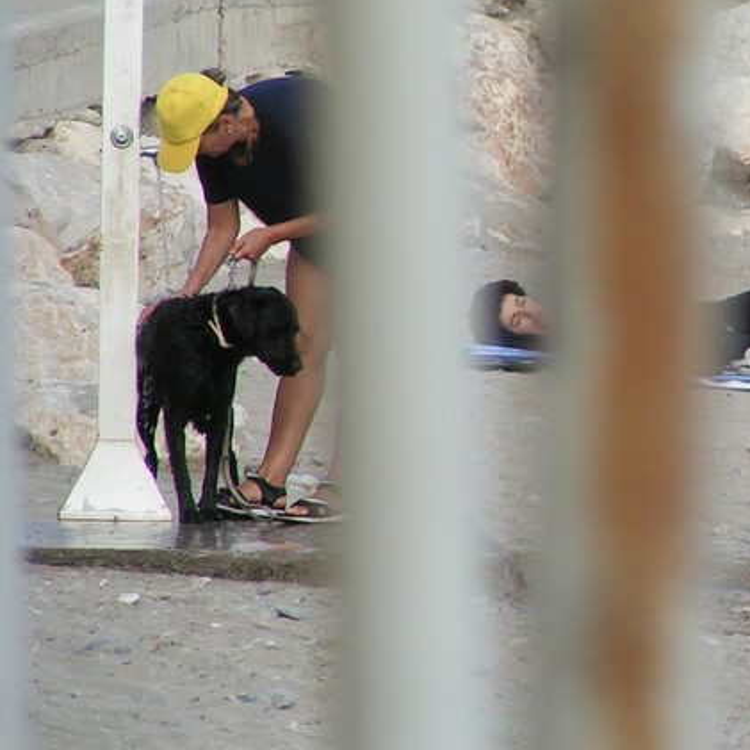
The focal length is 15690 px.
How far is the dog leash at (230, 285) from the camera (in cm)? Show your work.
Opposite edges: (247, 260), (220, 344)
Actual size ≈ 24.8 cm
Size in the image = √((247 − 220)² + (344 − 260)²) = 88 px
Depth = focal length × actual size / size in the image = 15690 × 24.8 / 88 = 4421.7 cm
